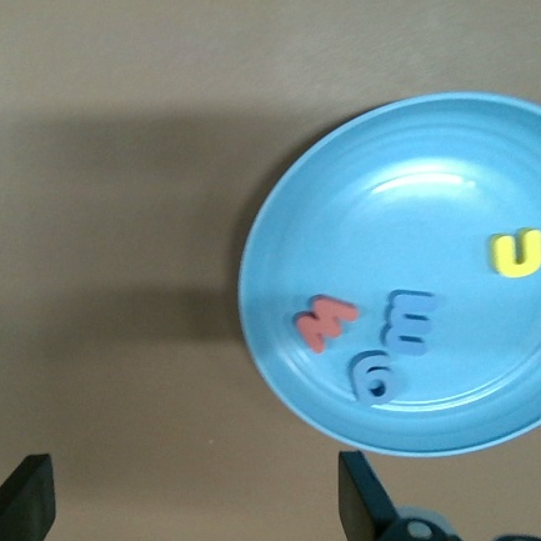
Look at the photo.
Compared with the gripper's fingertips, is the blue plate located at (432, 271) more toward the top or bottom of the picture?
top
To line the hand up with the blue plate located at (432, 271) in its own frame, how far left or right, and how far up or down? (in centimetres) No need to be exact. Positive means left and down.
(-12, -5)
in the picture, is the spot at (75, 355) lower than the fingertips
no
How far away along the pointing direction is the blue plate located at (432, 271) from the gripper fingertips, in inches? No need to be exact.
4
